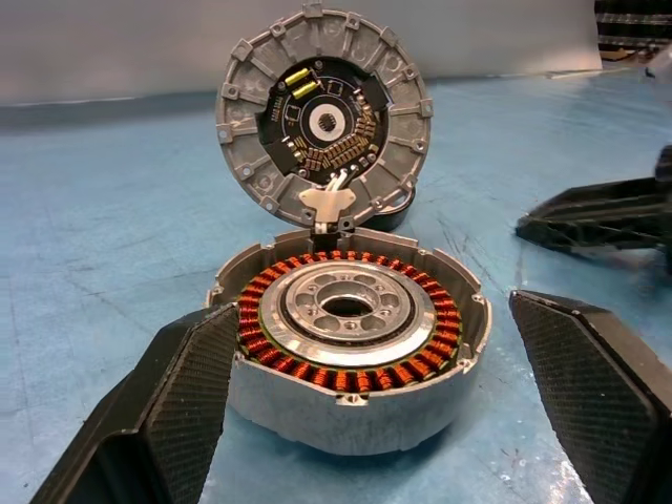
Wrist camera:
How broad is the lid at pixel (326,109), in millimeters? 87
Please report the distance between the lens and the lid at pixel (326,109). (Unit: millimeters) 172
